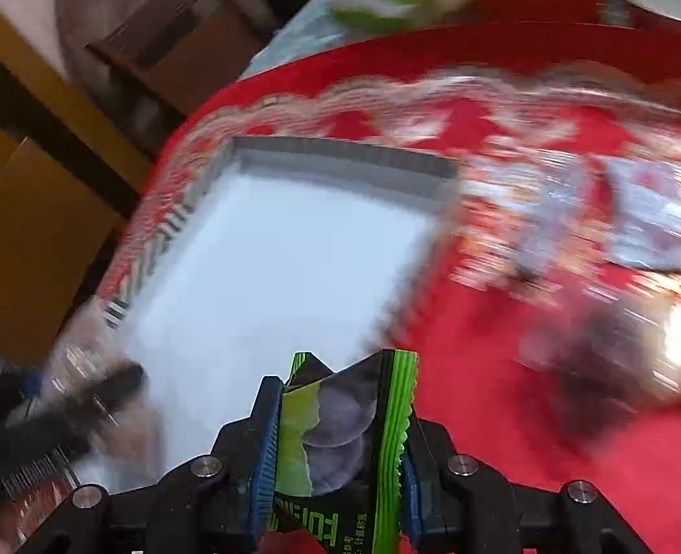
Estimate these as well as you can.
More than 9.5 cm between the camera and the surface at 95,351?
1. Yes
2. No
1. Yes

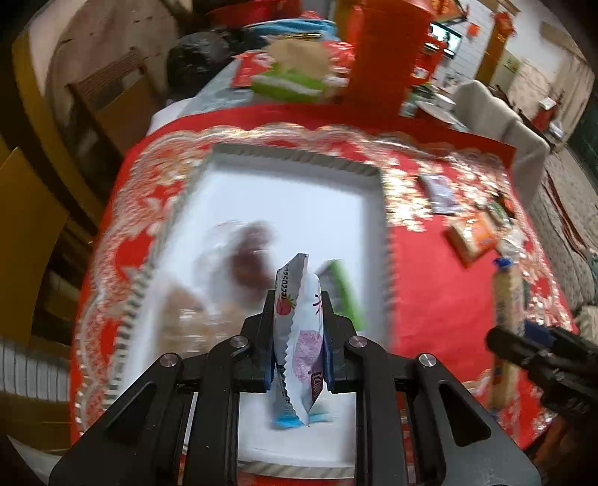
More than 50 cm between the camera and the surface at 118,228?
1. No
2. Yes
1. No

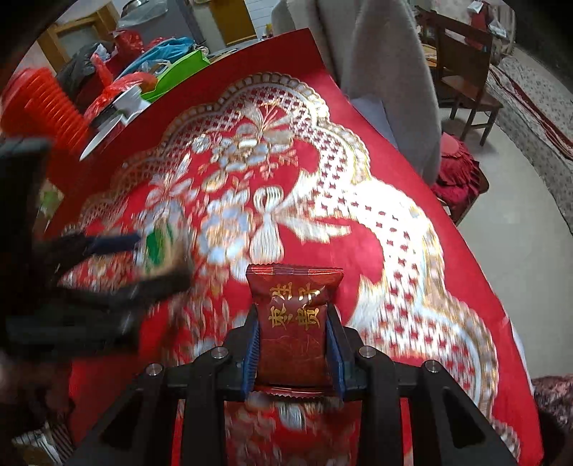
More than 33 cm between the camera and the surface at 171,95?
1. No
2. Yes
1. No

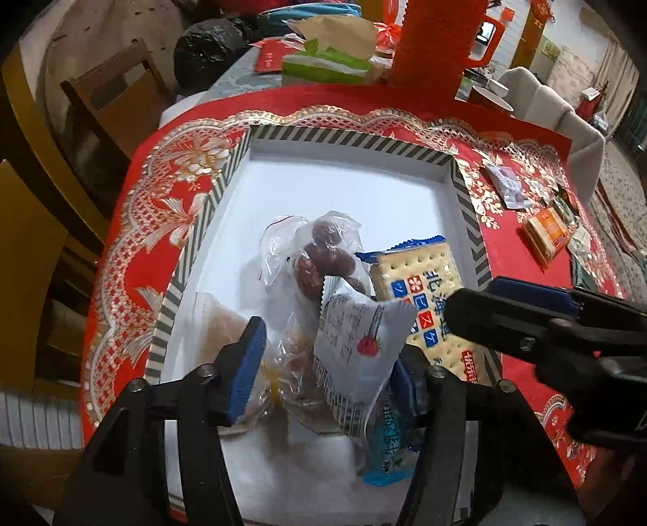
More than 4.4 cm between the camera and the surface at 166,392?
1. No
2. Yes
2. Yes

